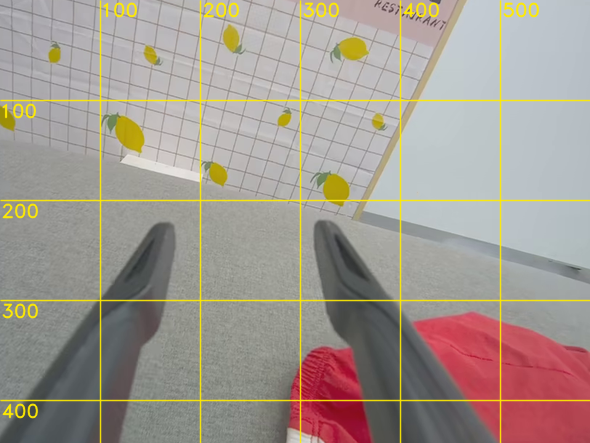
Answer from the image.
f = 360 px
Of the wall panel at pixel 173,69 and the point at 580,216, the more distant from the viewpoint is the point at 580,216.
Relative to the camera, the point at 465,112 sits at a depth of 1123 mm.
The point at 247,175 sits 967 mm from the camera.
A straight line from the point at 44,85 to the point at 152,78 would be 279 mm long.
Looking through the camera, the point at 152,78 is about 799 mm away.
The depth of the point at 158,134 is 875 mm.
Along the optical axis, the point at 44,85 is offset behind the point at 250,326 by 499 mm.
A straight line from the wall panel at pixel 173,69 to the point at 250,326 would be 734 mm long.
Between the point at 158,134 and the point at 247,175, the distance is 263 mm.
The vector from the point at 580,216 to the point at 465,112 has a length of 628 mm.
